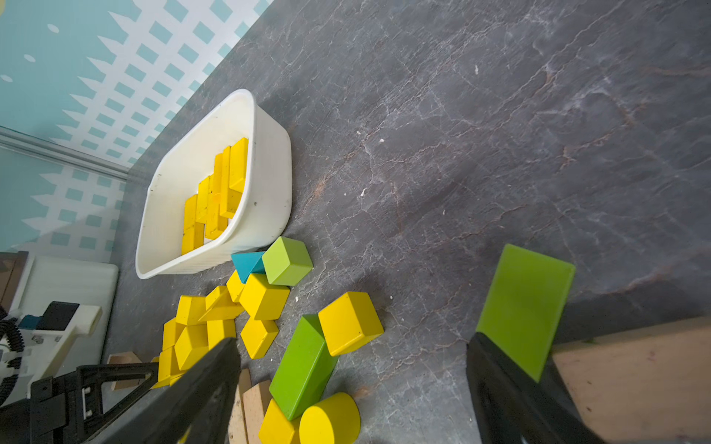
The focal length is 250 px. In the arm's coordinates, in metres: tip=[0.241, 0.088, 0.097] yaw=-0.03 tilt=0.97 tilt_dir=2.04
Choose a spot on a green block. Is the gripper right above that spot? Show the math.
Green block: pixel (529, 289)
Spot straight below the gripper: (428, 338)
Gap right in the picture ≈ 0.060 m
Gap up in the picture ≈ 0.025 m
Picture right, in the arm's axes = (cos(yaw), sin(yaw)) = (cos(-0.03), sin(-0.03)) = (1.000, -0.030)
Picture up, in the arm's axes = (-sin(yaw), cos(yaw)) = (0.030, 1.000)
Move = gap right * picture right + gap up * picture up = 0.060 * (1.000, -0.030) + 0.025 * (0.030, 1.000) = (0.061, 0.023) m
Target = tip + move = (0.241, 0.088) + (0.061, 0.023) = (0.302, 0.111) m
Distance to move = sqrt(0.061^2 + 0.023^2) = 0.065 m
Lined up (within 0.02 m)? 0.065 >= 0.02, so no
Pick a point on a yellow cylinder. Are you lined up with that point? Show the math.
Yellow cylinder: pixel (331, 418)
Spot straight below the gripper: (428, 338)
Gap right in the picture ≈ -0.059 m
Gap up in the picture ≈ -0.046 m
Picture right, in the arm's axes = (cos(yaw), sin(yaw)) = (cos(-0.03), sin(-0.03)) = (1.000, -0.030)
Picture up, in the arm's axes = (-sin(yaw), cos(yaw)) = (0.030, 1.000)
Move = gap right * picture right + gap up * picture up = -0.059 * (1.000, -0.030) + (-0.046) * (0.030, 1.000) = (-0.060, -0.044) m
Target = tip + move = (0.241, 0.088) + (-0.060, -0.044) = (0.181, 0.044) m
Distance to move = sqrt((-0.060)^2 + (-0.044)^2) = 0.074 m
Lined up (within 0.02 m)? 0.074 >= 0.02, so no
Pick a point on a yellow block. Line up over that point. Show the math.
Yellow block: pixel (257, 333)
Spot straight below the gripper: (428, 338)
Gap right in the picture ≈ -0.157 m
Gap up in the picture ≈ -0.005 m (measured in the arm's xy plane; from this camera angle, the point appears above the landing spot)
Picture right, in the arm's axes = (cos(yaw), sin(yaw)) = (cos(-0.03), sin(-0.03)) = (1.000, -0.030)
Picture up, in the arm's axes = (-sin(yaw), cos(yaw)) = (0.030, 1.000)
Move = gap right * picture right + gap up * picture up = -0.157 * (1.000, -0.030) + (-0.005) * (0.030, 1.000) = (-0.157, 0.000) m
Target = tip + move = (0.241, 0.088) + (-0.157, 0.000) = (0.084, 0.088) m
Distance to move = sqrt((-0.157)^2 + 0.000^2) = 0.157 m
Lined up before moving (within 0.02 m)? 0.157 >= 0.02, so no
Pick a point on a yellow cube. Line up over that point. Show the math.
Yellow cube: pixel (351, 326)
Spot straight below the gripper: (428, 338)
Gap right in the picture ≈ -0.040 m
Gap up in the picture ≈ 0.006 m
Picture right, in the arm's axes = (cos(yaw), sin(yaw)) = (cos(-0.03), sin(-0.03)) = (1.000, -0.030)
Picture up, in the arm's axes = (-sin(yaw), cos(yaw)) = (0.030, 1.000)
Move = gap right * picture right + gap up * picture up = -0.040 * (1.000, -0.030) + 0.006 * (0.030, 1.000) = (-0.040, 0.007) m
Target = tip + move = (0.241, 0.088) + (-0.040, 0.007) = (0.201, 0.095) m
Distance to move = sqrt((-0.040)^2 + 0.007^2) = 0.041 m
Lined up before moving (within 0.02 m)? 0.041 >= 0.02, so no
